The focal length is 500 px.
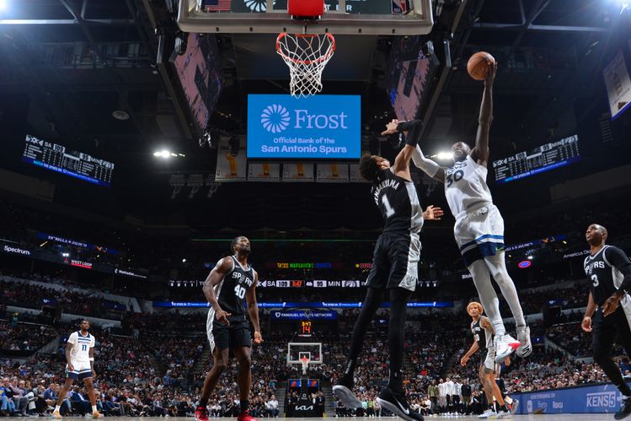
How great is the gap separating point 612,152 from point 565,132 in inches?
216

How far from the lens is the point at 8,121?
22703 mm

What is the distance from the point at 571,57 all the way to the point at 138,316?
30.1 metres

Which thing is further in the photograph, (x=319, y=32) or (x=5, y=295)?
(x=5, y=295)

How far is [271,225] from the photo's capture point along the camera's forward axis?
33219 millimetres

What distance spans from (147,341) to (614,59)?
2947 cm

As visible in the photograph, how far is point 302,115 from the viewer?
50.3 ft

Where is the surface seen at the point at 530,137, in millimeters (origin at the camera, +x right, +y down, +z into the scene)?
(9605, -3277, 22265)

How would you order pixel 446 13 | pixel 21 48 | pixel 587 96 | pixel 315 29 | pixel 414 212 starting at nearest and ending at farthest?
pixel 414 212 < pixel 315 29 < pixel 446 13 < pixel 21 48 < pixel 587 96

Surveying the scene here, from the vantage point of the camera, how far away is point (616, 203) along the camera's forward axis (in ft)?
96.4

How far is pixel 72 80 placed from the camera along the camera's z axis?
17.4 metres

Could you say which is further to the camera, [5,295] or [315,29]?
[5,295]

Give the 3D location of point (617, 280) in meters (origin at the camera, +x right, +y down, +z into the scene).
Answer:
(3.54, 0.82, 5.84)

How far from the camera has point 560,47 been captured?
1603 cm

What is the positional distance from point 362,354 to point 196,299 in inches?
537

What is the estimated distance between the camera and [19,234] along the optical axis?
30.1m

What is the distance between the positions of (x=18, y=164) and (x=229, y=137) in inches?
619

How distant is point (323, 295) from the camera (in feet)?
124

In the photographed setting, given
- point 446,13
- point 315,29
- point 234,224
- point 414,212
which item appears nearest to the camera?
point 414,212

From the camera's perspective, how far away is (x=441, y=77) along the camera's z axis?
11941 mm

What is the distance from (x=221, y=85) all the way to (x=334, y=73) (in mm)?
3853

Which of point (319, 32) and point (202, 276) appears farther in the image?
point (202, 276)

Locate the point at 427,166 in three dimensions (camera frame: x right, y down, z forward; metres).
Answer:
(1.15, -0.45, 5.12)
